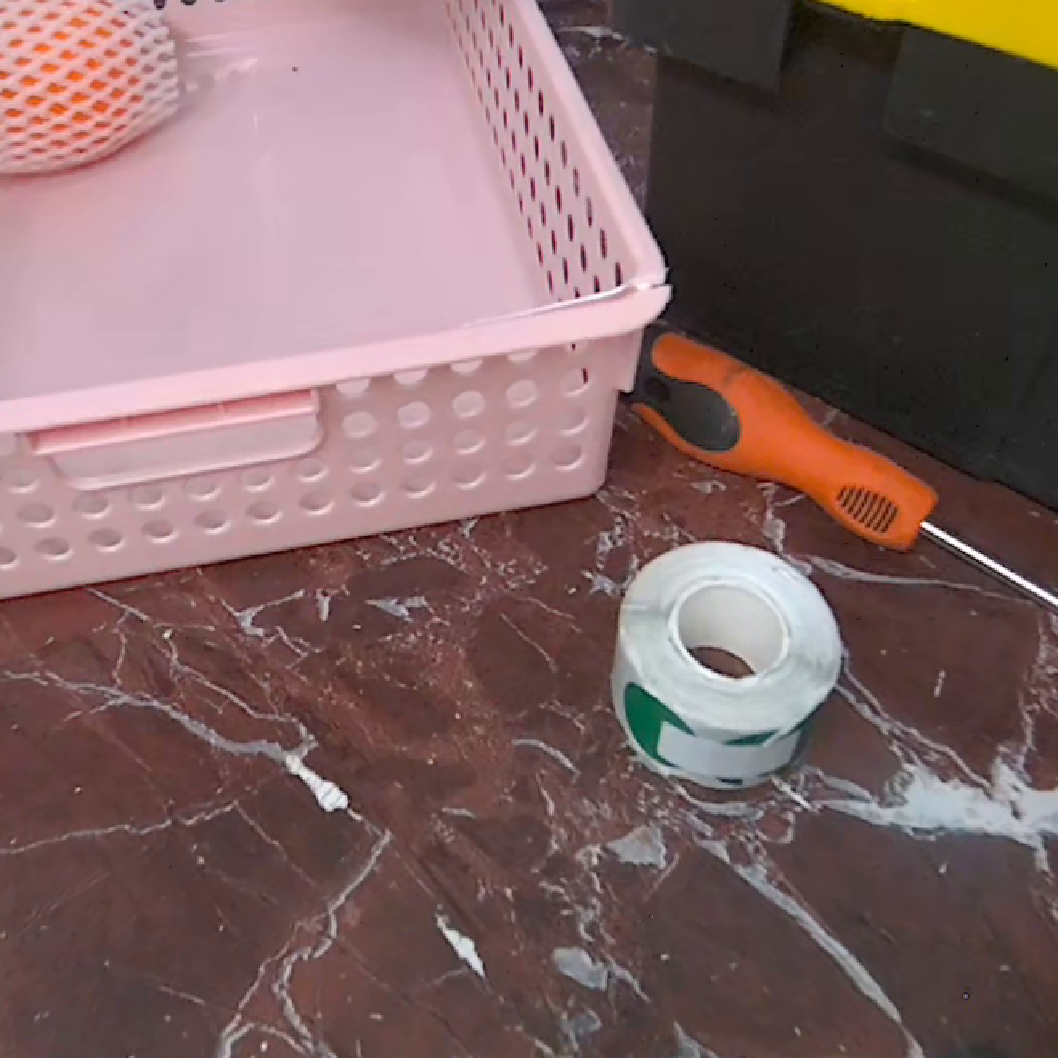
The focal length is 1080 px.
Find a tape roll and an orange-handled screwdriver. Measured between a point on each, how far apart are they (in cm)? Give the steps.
Tape roll: at (721, 728), depth ≈ 25.7 cm
Orange-handled screwdriver: at (721, 413), depth ≈ 32.4 cm
Gap in the image plane ≈ 7.6 cm
Depth gap = 32.4 − 25.7 = 6.7 cm
Distance = √(gap in the image plane² + depth gap²) = √(7.6² + 6.7²) = 10.1 cm
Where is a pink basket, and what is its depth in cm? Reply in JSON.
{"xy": [313, 246], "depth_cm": 42.3}
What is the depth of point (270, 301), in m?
0.403
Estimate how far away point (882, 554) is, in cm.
31.9
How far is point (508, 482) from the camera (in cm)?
31.5
